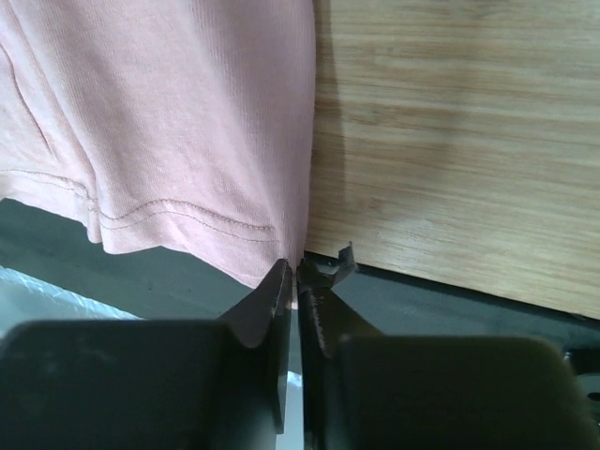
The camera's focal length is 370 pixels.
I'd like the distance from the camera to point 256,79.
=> 4.1 inches
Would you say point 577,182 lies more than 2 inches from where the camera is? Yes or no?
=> yes
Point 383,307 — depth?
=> 6.2 inches
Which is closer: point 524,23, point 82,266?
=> point 524,23
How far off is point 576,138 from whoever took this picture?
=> 3.5 inches
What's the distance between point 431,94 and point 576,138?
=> 1.4 inches
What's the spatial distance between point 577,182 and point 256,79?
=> 3.6 inches
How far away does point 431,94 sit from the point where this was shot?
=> 3.7 inches
